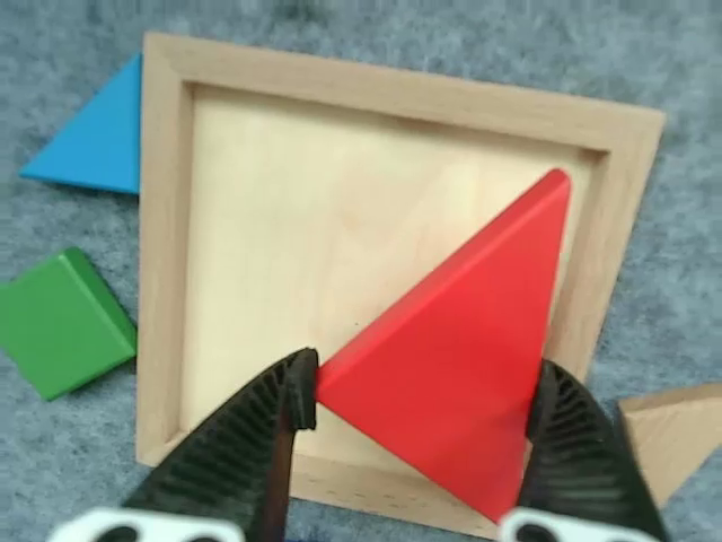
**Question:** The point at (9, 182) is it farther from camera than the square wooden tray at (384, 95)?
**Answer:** Yes

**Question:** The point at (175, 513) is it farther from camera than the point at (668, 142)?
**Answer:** No

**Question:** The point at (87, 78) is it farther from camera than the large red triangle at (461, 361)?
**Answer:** Yes

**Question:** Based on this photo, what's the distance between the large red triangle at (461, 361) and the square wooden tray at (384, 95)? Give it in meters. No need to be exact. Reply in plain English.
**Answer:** The large red triangle at (461, 361) and the square wooden tray at (384, 95) sit about 0.06 meters from each other.

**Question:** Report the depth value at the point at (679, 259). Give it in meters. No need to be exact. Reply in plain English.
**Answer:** Measured from the camera, the point at (679, 259) is 0.13 meters away.

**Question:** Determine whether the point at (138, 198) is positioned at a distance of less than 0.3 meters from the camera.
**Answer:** Yes

